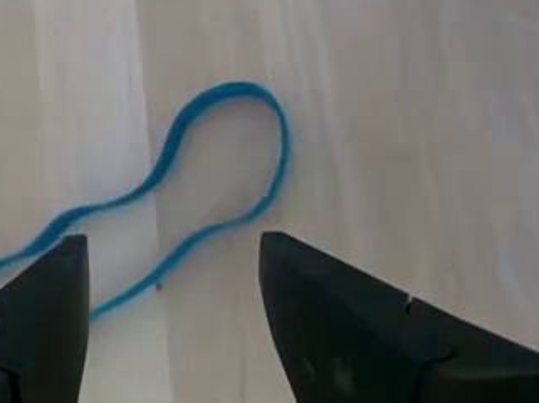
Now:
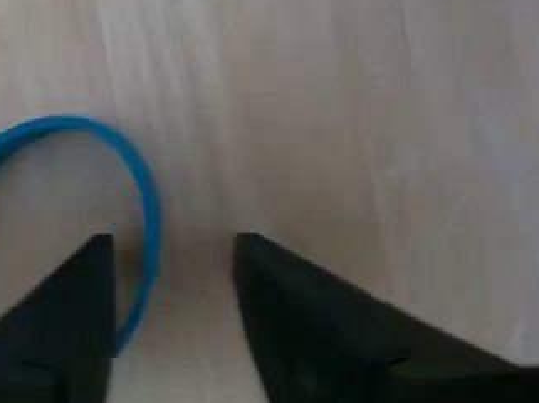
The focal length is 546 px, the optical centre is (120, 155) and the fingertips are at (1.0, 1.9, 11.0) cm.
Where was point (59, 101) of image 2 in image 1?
[237, 76]
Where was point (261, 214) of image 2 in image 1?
[347, 156]
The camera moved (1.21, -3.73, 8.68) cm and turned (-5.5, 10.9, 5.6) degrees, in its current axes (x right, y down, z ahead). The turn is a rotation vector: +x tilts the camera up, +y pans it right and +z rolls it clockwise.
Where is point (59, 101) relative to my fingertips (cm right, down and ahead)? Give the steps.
In image 1: (237, 76)
Lens distortion: small
Without the rotation = (237, 76) rotated by (5.5, -10.9, -5.6) degrees = (122, 18)
Shift in y = 18 - 101 = -83 px
Pixels from centre = 18 - 155 = -137 px
Depth = (focal length * move down - pixels from centre * move ahead) / shift = (546 * (-3.73) - (-137) * 8.68) / (-83) = (-2036.58 - (-1189.16)) / (-83) = -847.42 / (-83) = 10.2 cm
Right of the camera = (x - centre x) * depth / focal length = (59 - 120) * 10.2 / 546 = -1.1 cm
Down from the camera = (y - centre y) * depth / focal length = (101 - 155) * 10.2 / 546 = -1.0 cm
From the fingertips = (right, down, depth) - fingertips = (-1.1, -1.0, 10.2) - (1.0, 1.9, 11.0) = (-2.1, -2.9, -0.8) cm
Is that point where the fingertips would close? no
